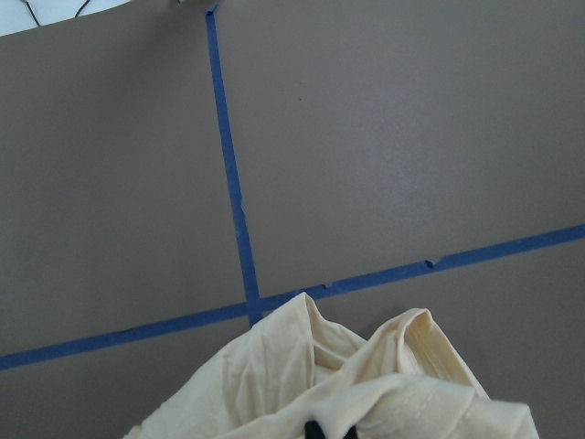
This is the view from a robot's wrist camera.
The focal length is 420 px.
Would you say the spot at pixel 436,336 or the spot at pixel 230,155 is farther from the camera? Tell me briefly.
The spot at pixel 230,155, by depth.

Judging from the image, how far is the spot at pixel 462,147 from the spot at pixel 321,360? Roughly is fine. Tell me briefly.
About 8 inches.

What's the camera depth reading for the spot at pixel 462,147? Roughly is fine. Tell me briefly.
That's 14 inches.

